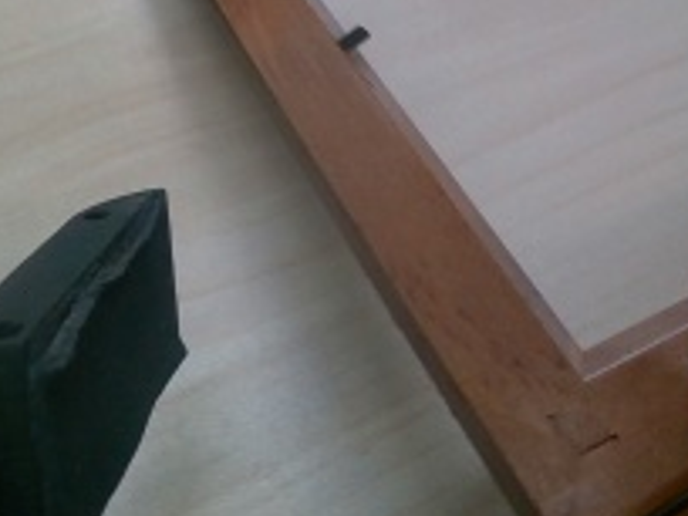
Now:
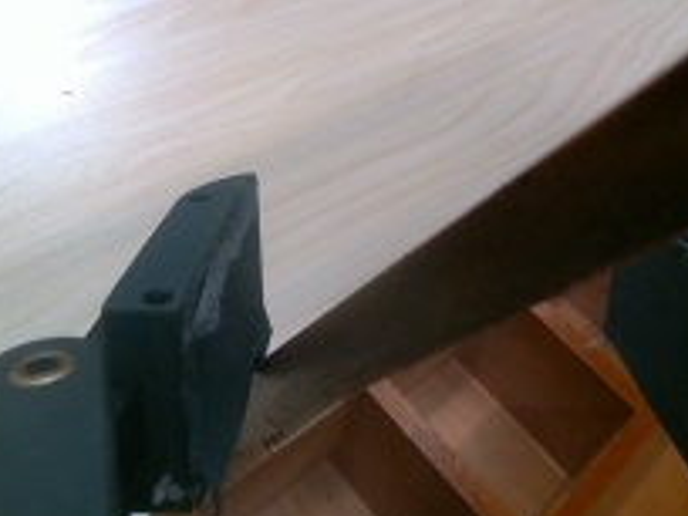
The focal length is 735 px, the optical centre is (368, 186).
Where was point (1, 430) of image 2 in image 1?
on the gripper
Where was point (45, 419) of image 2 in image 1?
on the gripper
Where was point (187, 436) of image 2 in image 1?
on the gripper
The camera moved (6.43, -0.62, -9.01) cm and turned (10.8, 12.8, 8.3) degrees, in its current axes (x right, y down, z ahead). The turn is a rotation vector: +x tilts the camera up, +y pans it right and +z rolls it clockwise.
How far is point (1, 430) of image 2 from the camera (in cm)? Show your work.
Same point in image 1: it moves with the camera, so can't triangulate
Depth ≈ 5.8 cm
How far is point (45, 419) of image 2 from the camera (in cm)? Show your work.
Same point in image 1: it moves with the camera, so can't triangulate
Depth ≈ 5.9 cm
